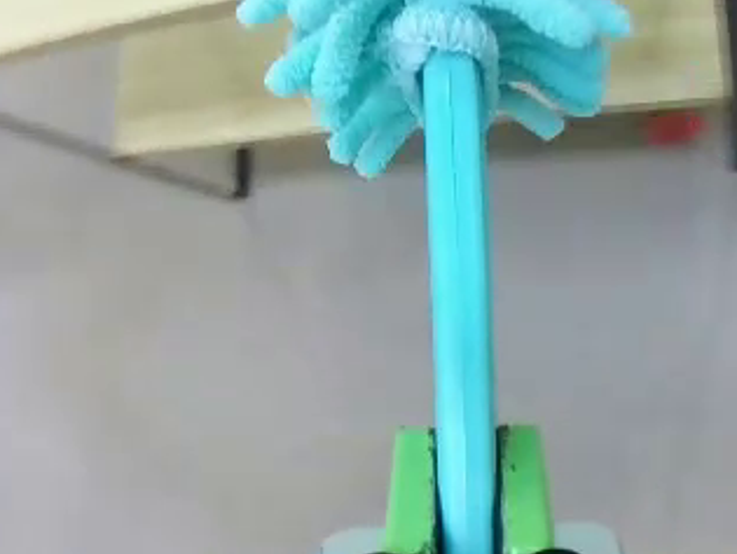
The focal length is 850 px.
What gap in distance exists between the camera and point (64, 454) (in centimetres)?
82.8

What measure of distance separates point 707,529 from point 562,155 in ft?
0.929

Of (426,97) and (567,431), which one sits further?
(567,431)

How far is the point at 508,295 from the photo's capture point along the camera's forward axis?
61.2 cm

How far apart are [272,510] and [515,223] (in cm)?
31.4

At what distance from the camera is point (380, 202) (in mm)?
670

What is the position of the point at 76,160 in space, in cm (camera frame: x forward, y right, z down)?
(84.9, -30.5, -11.9)

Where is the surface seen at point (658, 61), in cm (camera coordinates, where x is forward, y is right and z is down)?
(41.2, 14.9, -11.0)

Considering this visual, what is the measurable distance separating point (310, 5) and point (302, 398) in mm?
571

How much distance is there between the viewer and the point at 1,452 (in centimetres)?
88.0

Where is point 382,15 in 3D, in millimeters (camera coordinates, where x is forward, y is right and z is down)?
(141, 2, -45)

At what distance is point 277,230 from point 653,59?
1.262 ft

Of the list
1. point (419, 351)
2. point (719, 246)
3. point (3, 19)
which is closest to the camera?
point (3, 19)

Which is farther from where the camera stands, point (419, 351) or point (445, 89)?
point (419, 351)

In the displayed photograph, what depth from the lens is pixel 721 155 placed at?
542 mm

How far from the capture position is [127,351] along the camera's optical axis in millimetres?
792

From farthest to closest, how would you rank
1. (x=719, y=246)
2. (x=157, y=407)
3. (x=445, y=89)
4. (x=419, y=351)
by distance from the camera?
(x=157, y=407), (x=419, y=351), (x=719, y=246), (x=445, y=89)

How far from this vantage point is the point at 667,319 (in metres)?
0.554

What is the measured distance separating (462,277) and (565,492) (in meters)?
0.488

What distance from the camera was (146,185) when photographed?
0.795 m

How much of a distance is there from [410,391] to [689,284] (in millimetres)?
223

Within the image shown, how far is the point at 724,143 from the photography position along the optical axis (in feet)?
1.778

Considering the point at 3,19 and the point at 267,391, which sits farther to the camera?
the point at 267,391
